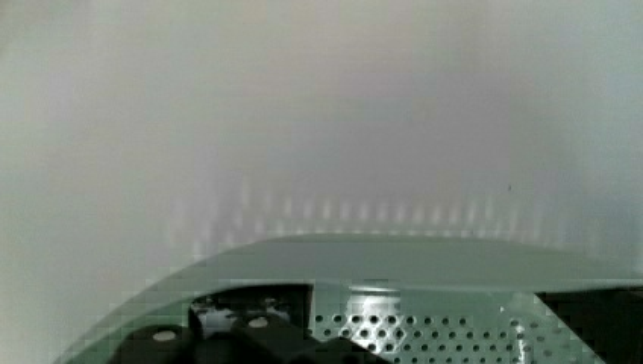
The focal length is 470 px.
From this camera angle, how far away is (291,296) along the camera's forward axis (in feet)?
0.386

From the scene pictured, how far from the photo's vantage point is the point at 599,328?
0.427 ft

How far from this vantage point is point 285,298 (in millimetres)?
117

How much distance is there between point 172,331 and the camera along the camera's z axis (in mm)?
97

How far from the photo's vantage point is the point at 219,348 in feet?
0.336

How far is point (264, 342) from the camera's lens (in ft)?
0.313

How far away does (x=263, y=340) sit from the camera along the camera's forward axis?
9.6cm
